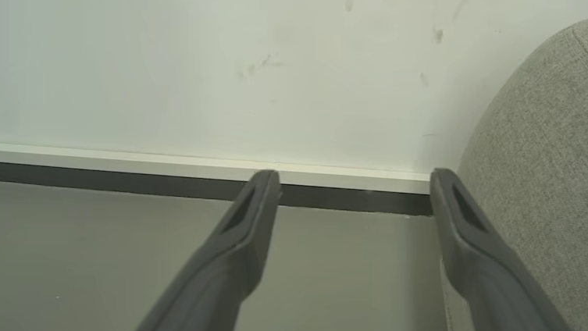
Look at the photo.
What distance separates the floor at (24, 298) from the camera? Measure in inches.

Roughly 18.0 in.

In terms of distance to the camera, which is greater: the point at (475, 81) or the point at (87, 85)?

The point at (87, 85) is more distant.

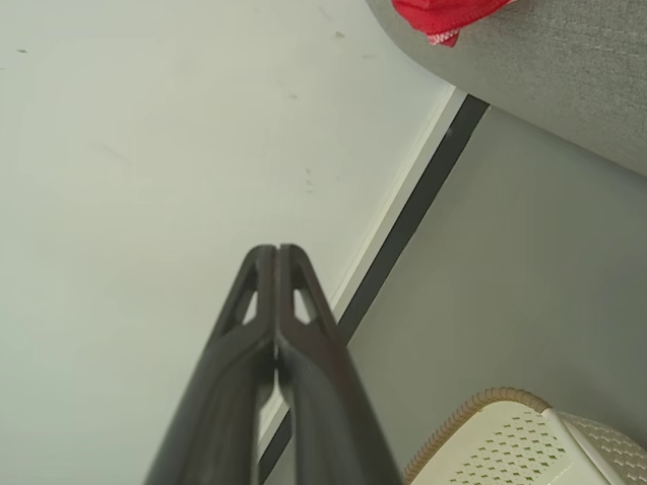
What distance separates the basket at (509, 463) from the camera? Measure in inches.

Roughly 19.0 in.

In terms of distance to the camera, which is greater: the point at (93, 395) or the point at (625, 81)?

The point at (93, 395) is more distant.

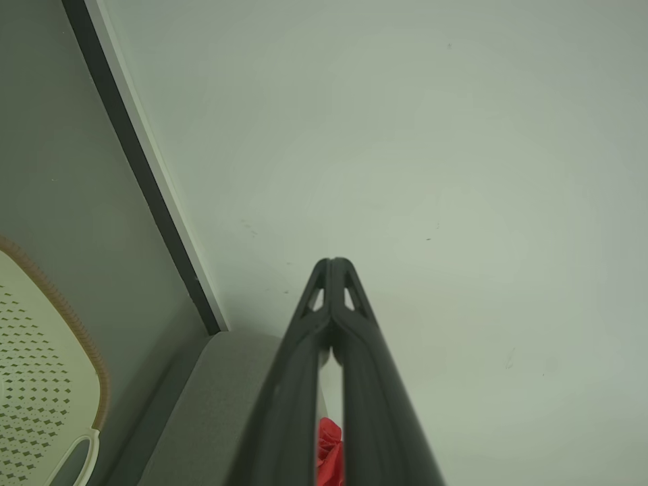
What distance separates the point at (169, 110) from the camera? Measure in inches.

Roughly 22.4 in.

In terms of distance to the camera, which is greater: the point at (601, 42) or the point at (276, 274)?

The point at (276, 274) is more distant.

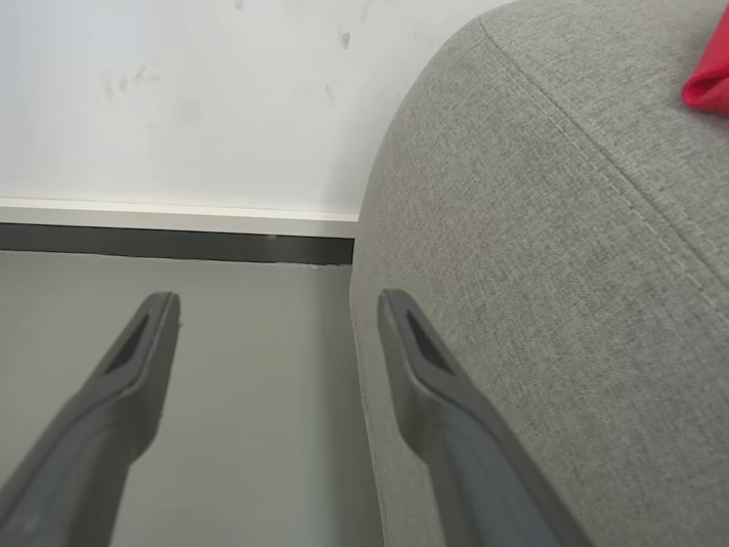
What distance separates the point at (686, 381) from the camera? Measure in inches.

Roughly 4.4 in.

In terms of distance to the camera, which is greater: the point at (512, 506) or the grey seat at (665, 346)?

The grey seat at (665, 346) is more distant.

